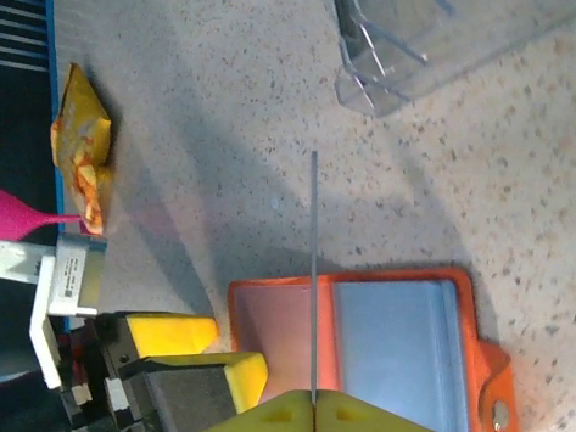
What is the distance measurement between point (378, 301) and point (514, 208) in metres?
0.072

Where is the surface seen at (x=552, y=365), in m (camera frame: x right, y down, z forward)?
(0.097, 0.055, 0.167)

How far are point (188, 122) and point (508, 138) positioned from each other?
10.07 inches

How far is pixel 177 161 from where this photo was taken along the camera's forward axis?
390 millimetres

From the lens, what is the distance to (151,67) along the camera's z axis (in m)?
0.421

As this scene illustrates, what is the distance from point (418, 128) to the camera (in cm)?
21.2

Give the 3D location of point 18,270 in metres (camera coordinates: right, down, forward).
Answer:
(-0.148, 0.030, 0.266)

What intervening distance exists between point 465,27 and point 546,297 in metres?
0.111

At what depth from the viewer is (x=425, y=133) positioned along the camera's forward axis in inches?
8.23

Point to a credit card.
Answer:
[313, 284]

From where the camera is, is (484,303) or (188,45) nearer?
(484,303)

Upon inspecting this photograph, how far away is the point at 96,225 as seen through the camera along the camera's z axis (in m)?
0.514

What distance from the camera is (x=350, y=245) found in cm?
24.5

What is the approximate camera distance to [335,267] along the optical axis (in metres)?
0.253

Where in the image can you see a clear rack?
(465, 16)

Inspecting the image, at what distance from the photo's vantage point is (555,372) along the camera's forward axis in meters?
0.166

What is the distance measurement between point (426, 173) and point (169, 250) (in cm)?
25.8

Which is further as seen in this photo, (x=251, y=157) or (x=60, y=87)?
(x=60, y=87)
